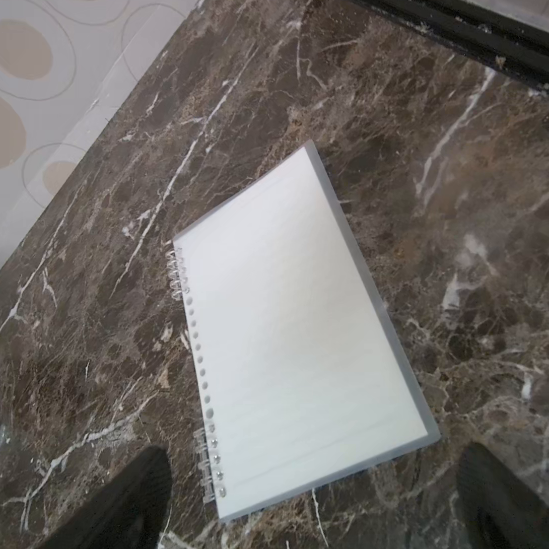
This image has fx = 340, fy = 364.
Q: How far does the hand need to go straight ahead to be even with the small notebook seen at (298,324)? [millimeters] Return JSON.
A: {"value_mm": 133}
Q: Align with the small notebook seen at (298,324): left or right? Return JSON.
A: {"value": "left"}
